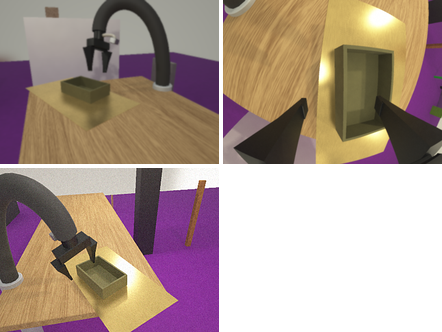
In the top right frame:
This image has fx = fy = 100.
| distance from camera to the bin at (361, 88) (millimeters) | 236 |
| pixel (297, 72) depth (from camera) (millimeters) | 197 |
| pixel (350, 157) camera distance (millimeters) | 271 |
| more distant of pixel (284, 28) / pixel (329, 137) | pixel (329, 137) |
